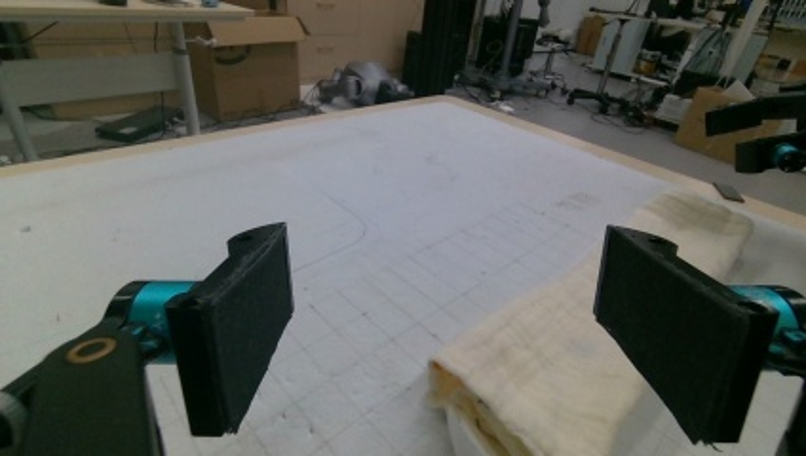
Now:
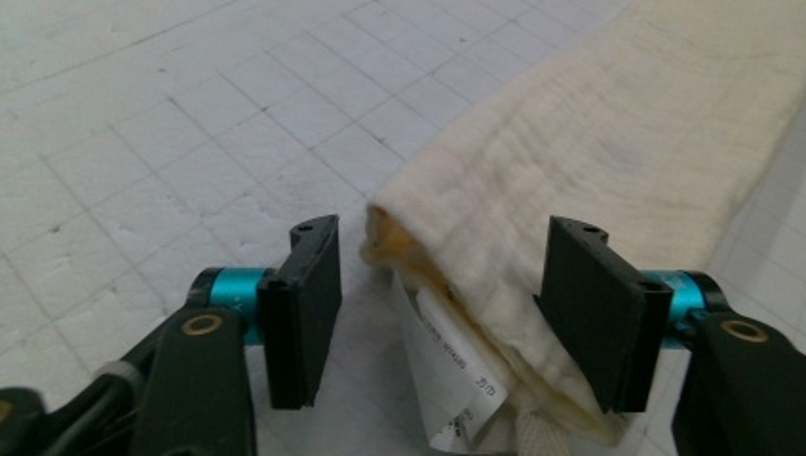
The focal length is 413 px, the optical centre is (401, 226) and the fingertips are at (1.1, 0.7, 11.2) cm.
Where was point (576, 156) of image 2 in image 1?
[553, 347]
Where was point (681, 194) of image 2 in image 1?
[614, 371]
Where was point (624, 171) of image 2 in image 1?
[583, 357]
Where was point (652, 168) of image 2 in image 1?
[600, 355]
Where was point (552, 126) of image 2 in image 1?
[537, 328]
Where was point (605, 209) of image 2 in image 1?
[571, 378]
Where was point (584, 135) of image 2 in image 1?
[558, 335]
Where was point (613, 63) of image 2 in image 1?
[576, 291]
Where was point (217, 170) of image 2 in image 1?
[338, 349]
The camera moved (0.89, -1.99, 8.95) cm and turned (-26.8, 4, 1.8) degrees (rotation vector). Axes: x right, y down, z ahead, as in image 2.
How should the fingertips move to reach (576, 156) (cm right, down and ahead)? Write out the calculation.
Same point in image 1: (553, 347)
Lens distortion: small
With the camera's turn undone = (553, 347) rotated by (26.8, -4, -1.8) degrees = (518, 145)
Disparity in x = 518 - 576 = -58 px
Pixels from centre = 518 - 401 = 117 px
Depth = (focal length * move right - pixels from centre * move ahead) / disparity = (413 * 0.89 - 117 * 8.95) / (-58) = (367.57 - 1047.15) / (-58) = -679.58 / (-58) = 11.7 cm
Right of the camera = (x - centre x) * depth / focal length = (576 - 401) * 11.7 / 413 = 5.0 cm
Down from the camera = (y - centre y) * depth / focal length = (156 - 226) * 11.7 / 413 = -2.0 cm
Offset = (right, down, depth) - fingertips = (5.0, -2.0, 11.7) - (1.1, 0.7, 11.2) = (3.9, -2.7, 0.5) cm
Is that point where the fingertips would close? no
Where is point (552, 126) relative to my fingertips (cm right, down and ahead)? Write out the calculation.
Same point in image 1: (537, 328)
Lens distortion: small
With the camera's turn undone = (537, 328) rotated by (26.8, -4, -1.8) degrees = (505, 127)
Disparity in x = 505 - 552 = -47 px
Pixels from centre = 505 - 401 = 104 px
Depth = (focal length * move right - pixels from centre * move ahead) / disparity = (413 * 0.89 - 104 * 8.95) / (-47) = (367.57 - 930.8) / (-47) = -563.23 / (-47) = 12.0 cm
Right of the camera = (x - centre x) * depth / focal length = (552 - 401) * 12.0 / 413 = 4.4 cm
Down from the camera = (y - centre y) * depth / focal length = (126 - 226) * 12.0 / 413 = -2.9 cm
Offset = (right, down, depth) - fingertips = (4.4, -2.9, 12.0) - (1.1, 0.7, 11.2) = (3.3, -3.6, 0.8) cm
Is that point where the fingertips would close? no
